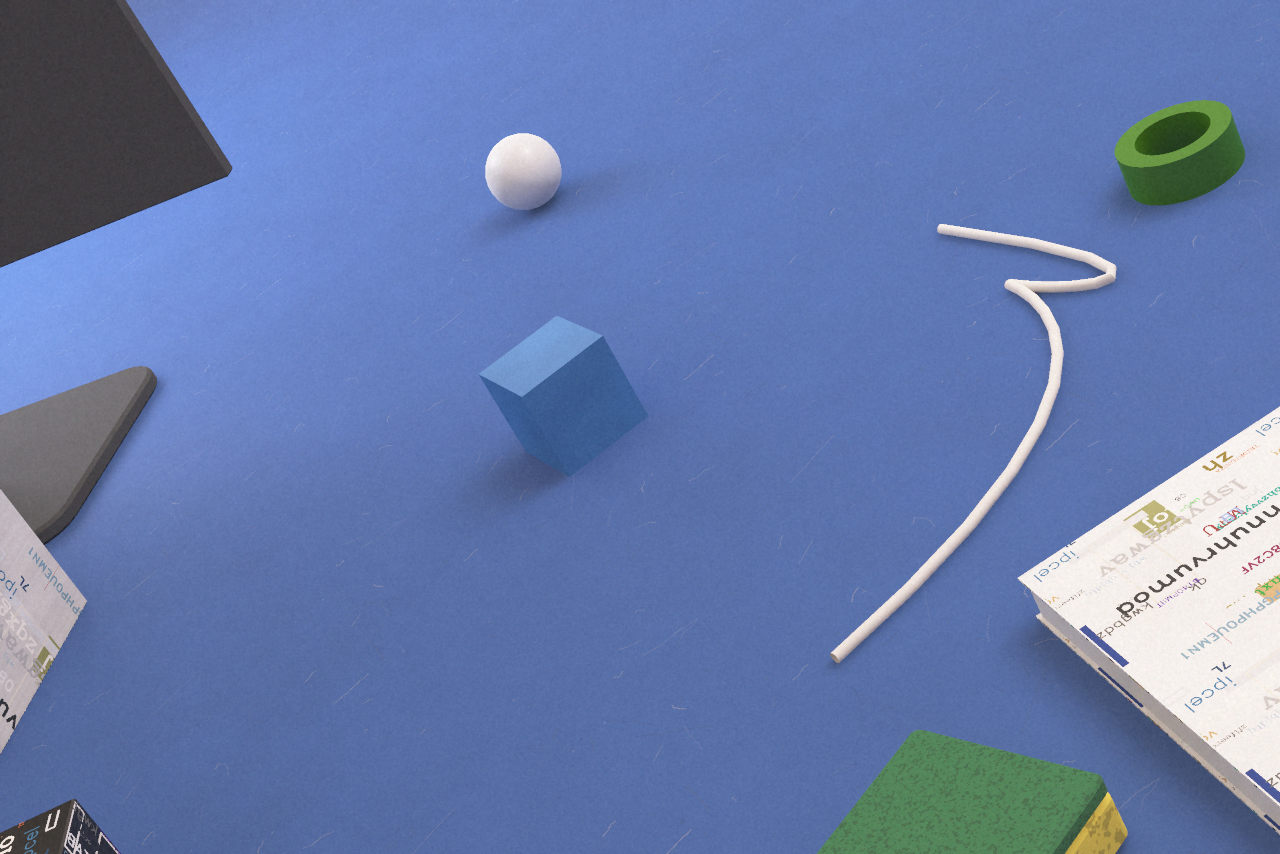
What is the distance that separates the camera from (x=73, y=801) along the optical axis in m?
0.714

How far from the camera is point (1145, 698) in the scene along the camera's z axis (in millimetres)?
592

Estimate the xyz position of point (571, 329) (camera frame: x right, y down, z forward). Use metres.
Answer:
(-0.030, -0.043, 0.882)

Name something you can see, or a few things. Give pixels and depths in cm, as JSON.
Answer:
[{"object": "ball", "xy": [523, 171], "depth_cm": 111.2}]

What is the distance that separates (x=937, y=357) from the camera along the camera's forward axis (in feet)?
2.668

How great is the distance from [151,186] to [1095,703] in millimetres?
601

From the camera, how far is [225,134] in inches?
61.22

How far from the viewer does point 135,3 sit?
6.940ft

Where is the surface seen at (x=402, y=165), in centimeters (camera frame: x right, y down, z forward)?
(-15.4, -16.9, 130.5)

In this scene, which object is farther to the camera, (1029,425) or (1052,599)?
(1029,425)

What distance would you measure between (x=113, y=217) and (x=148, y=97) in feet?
0.250

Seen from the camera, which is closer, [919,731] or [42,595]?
[919,731]

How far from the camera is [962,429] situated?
2.504ft

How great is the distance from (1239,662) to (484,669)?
0.313m

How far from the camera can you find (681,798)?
66.4cm

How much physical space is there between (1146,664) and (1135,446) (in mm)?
136

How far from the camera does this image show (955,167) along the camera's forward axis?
0.942m

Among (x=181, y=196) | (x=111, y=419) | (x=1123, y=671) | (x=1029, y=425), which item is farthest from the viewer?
(x=181, y=196)
